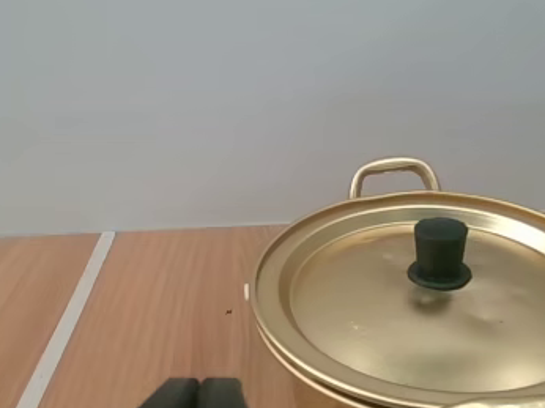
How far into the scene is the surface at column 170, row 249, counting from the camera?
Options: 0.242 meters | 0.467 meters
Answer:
0.467 meters
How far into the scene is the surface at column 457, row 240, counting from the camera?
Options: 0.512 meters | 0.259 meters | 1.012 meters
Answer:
0.259 meters
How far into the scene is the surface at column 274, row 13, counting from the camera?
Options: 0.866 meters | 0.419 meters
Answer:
0.419 meters
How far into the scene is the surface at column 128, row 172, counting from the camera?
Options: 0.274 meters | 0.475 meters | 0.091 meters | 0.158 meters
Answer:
0.475 meters
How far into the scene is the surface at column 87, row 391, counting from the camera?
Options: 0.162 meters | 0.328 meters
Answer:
0.328 meters
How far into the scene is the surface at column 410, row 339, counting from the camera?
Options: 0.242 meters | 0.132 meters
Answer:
0.242 meters
